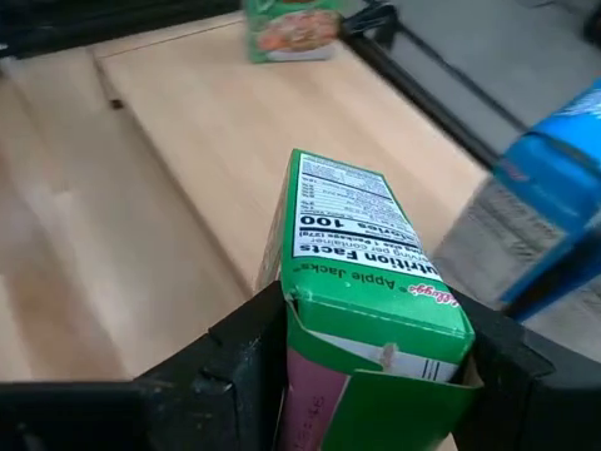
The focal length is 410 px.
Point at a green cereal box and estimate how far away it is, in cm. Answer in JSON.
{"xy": [292, 35], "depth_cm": 32.9}
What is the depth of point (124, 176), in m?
0.318
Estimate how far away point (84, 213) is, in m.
0.295
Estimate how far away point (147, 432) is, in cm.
3.6
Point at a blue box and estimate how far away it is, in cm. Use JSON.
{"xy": [576, 162], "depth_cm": 14.2}
